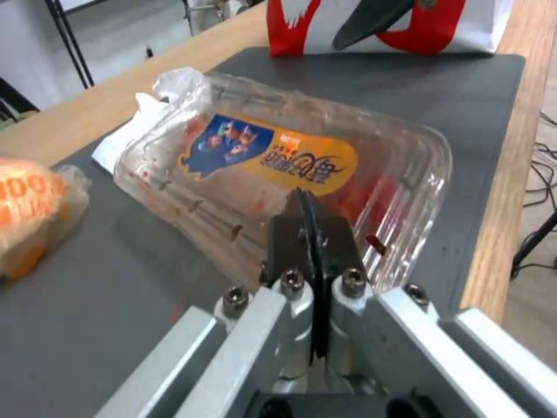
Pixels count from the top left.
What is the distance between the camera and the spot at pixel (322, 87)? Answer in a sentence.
The distance between the lens and the spot at pixel (322, 87) is 32.1 centimeters.
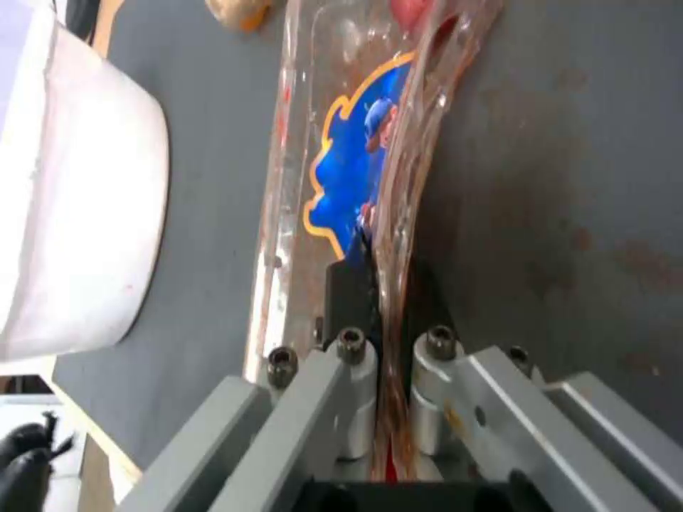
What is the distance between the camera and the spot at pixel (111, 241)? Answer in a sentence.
The distance between the lens and the spot at pixel (111, 241) is 24.3 centimeters.
